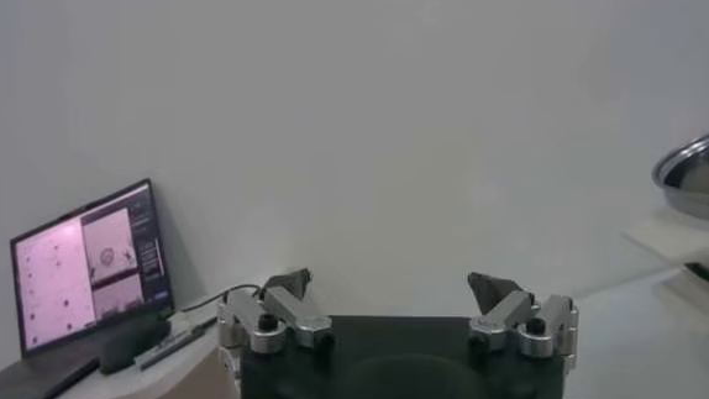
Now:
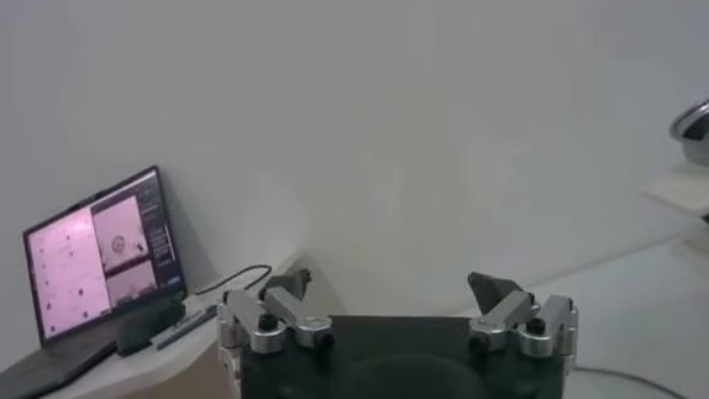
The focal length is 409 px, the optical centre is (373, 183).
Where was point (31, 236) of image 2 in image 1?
[18, 244]
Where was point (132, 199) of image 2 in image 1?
[124, 211]
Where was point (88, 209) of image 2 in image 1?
[78, 219]
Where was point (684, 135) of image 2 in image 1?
[666, 181]
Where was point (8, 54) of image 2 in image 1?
[7, 62]
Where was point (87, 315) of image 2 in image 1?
[71, 327]
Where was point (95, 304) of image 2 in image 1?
[80, 316]
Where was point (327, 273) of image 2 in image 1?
[317, 291]
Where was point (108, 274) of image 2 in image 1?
[94, 286]
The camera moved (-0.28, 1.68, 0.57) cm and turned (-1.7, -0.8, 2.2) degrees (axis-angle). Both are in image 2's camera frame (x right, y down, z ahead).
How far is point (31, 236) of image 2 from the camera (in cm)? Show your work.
Same point in image 1: (18, 244)
Lens distortion: small
With the camera's turn undone = (18, 244) rotated by (1.7, 0.8, -2.2) degrees = (32, 244)
Parallax in y = 244 - 236 = 8 px, too small to triangulate
Depth by eye ~ 77.7 cm
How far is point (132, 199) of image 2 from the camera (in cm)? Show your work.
Same point in image 1: (124, 211)
Lens distortion: small
With the camera's turn undone = (124, 211) rotated by (1.7, 0.8, -2.2) degrees = (133, 208)
Parallax in y = 208 - 199 = 9 px, too small to triangulate
Depth by eye ~ 71.6 cm
